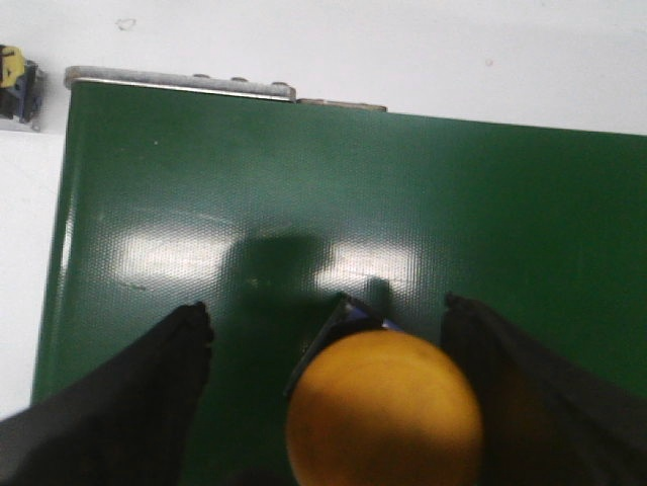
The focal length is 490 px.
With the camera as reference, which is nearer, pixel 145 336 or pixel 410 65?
pixel 145 336

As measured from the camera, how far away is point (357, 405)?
9.6 centimetres

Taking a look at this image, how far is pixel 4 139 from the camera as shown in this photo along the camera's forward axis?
23.6cm

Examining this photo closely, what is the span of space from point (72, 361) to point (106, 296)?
2.3 centimetres

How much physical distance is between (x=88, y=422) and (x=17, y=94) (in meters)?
0.195

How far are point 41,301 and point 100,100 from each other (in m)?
0.113

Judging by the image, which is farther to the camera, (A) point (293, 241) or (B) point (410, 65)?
(B) point (410, 65)

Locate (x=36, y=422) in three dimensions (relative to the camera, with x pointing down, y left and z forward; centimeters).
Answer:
(2.7, 3.9, 6.7)

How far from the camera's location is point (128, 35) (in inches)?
9.61

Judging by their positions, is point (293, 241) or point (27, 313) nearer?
point (293, 241)

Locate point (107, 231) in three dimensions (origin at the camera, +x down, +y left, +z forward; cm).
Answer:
(0.4, 7.3, 16.8)

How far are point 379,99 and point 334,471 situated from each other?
19.2 centimetres

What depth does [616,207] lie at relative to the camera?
179mm

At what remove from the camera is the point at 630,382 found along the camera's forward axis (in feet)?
0.571

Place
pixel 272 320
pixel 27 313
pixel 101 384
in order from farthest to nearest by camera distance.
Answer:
pixel 27 313 → pixel 272 320 → pixel 101 384

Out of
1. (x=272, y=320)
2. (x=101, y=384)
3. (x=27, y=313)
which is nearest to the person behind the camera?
(x=101, y=384)

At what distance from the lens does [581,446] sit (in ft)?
0.229

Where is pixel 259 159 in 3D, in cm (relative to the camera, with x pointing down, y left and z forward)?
(-2.1, 2.3, 17.3)

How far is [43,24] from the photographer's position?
0.242 metres

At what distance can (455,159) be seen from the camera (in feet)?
0.580

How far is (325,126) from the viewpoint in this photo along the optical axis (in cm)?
17.5

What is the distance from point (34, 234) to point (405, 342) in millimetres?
201
